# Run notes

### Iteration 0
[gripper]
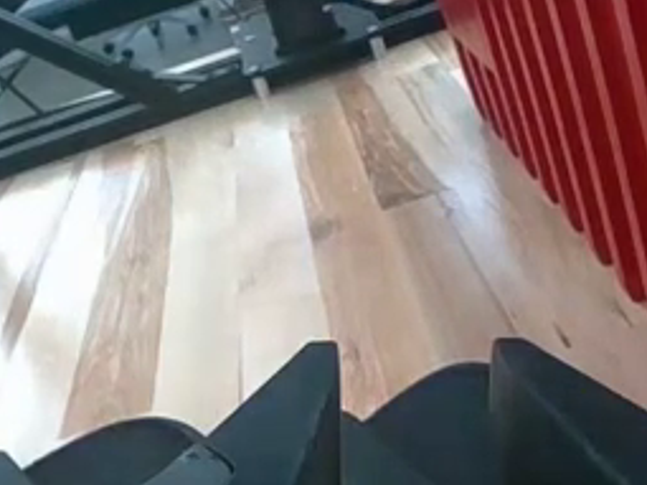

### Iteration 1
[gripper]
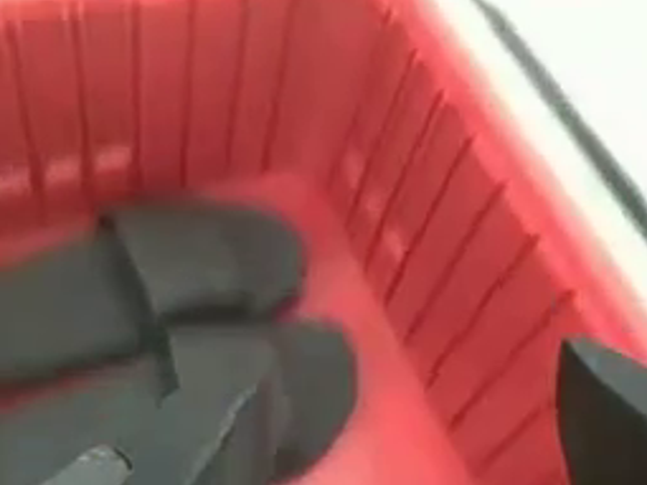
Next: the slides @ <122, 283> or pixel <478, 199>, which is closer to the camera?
pixel <478, 199>
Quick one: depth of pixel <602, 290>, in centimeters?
approx. 38.0 centimetres
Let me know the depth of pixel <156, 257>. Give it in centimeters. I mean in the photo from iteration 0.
approx. 51.7 centimetres
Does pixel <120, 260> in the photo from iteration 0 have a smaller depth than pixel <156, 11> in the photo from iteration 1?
nope
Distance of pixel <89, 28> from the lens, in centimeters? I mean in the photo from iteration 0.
approx. 116.2 centimetres
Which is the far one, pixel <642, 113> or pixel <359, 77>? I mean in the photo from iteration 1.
pixel <642, 113>
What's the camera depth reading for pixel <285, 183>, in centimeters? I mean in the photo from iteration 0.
approx. 55.3 centimetres
